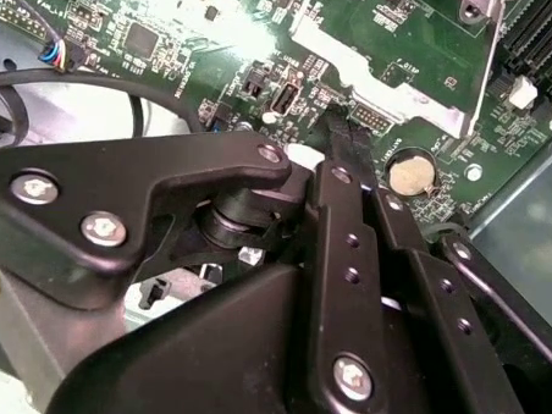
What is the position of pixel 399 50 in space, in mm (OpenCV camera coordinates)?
(47, -59, 179)

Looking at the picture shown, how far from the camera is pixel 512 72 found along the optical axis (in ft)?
0.546

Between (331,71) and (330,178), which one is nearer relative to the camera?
(330,178)

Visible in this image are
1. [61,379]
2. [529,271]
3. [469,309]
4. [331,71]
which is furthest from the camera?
[529,271]

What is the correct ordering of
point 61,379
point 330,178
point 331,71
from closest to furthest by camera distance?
point 61,379 → point 330,178 → point 331,71

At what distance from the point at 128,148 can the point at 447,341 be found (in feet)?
0.216

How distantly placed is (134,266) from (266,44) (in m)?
0.133

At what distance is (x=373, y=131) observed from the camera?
0.658 feet

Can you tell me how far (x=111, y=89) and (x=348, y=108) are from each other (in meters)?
0.095

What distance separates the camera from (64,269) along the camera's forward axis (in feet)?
0.221

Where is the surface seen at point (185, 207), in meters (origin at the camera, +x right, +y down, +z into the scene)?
(-0.018, 0.000, 0.098)

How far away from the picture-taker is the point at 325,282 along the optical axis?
0.079 meters

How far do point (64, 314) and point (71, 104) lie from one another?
0.173 meters

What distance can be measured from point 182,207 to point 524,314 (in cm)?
7.6

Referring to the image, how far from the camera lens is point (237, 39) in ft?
0.600

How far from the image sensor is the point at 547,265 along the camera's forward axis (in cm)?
20.9

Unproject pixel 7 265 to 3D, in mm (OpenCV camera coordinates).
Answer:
(-38, 8, 70)

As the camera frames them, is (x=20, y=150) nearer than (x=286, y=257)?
Yes

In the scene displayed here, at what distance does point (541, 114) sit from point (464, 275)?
0.094m

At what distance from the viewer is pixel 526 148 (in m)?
0.199

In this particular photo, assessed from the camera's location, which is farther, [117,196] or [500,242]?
[500,242]

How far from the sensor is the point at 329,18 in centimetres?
17.5

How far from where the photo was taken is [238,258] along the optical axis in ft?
0.392
